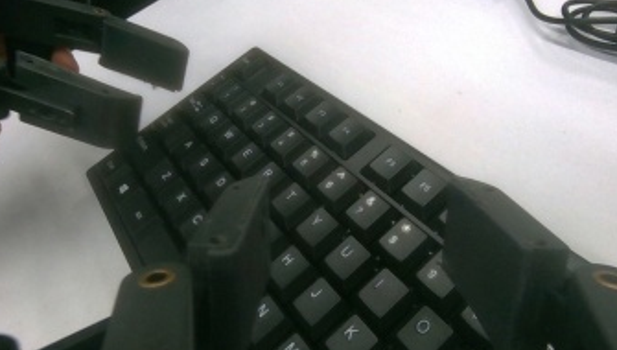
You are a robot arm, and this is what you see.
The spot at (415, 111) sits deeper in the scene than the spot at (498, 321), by 5.3 inches.
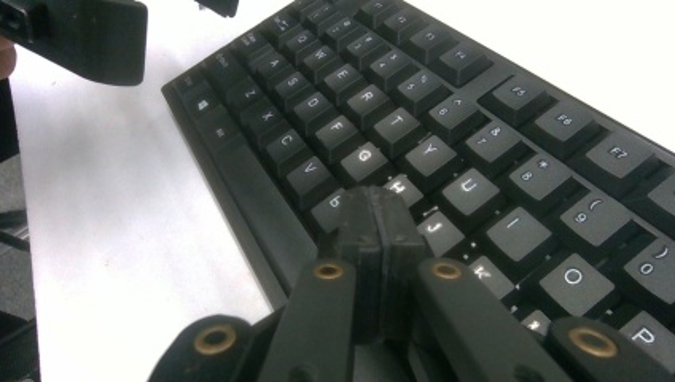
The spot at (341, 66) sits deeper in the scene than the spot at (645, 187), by 2.2 inches.
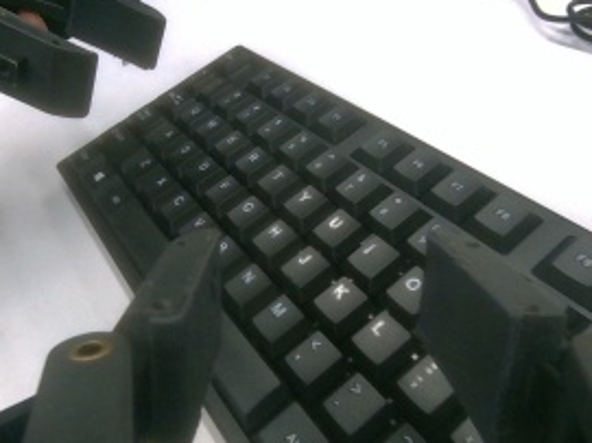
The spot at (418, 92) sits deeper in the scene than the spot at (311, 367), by 4.2 inches.
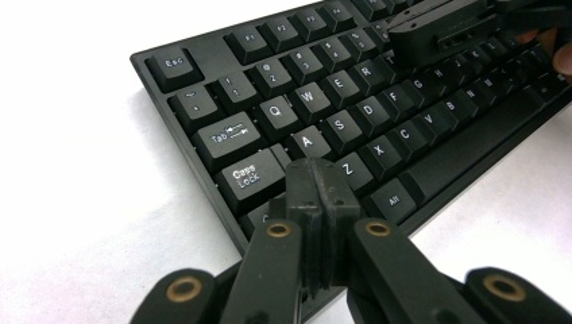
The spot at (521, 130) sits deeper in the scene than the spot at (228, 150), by 2.0 inches.
